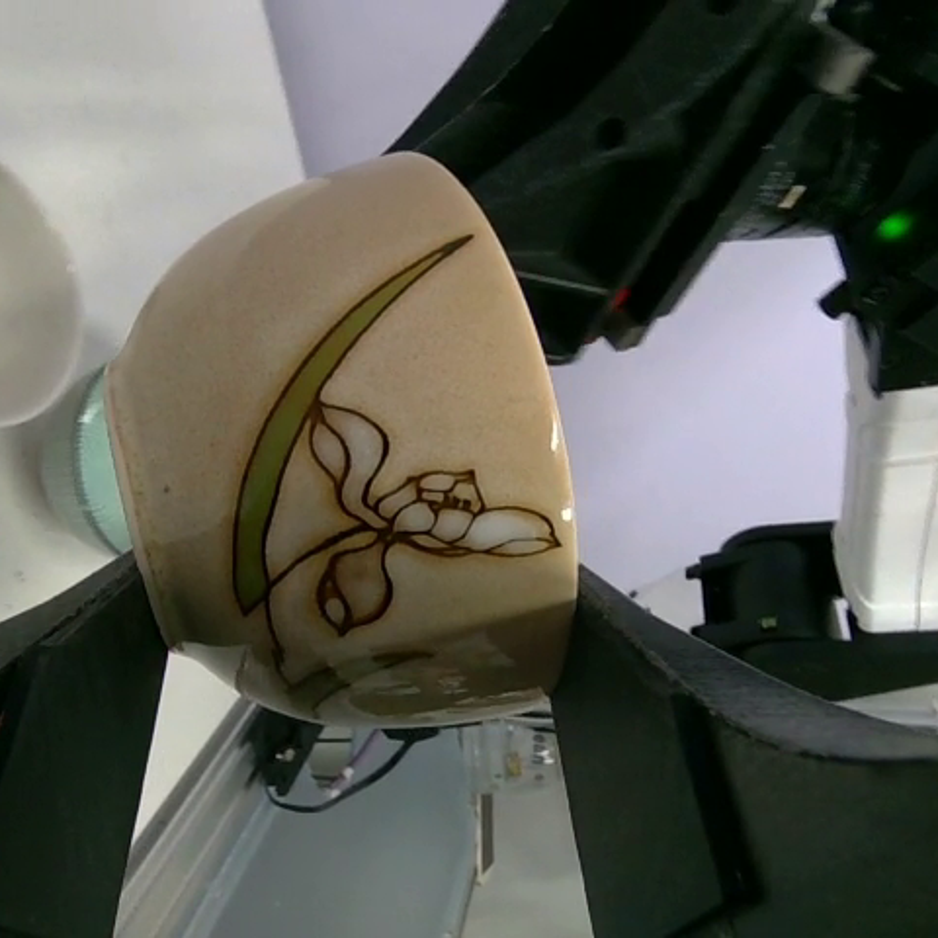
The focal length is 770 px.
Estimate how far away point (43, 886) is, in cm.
9.1
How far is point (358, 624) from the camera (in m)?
0.116
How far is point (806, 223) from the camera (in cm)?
24.2
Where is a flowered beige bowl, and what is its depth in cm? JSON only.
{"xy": [333, 411], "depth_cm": 11.2}
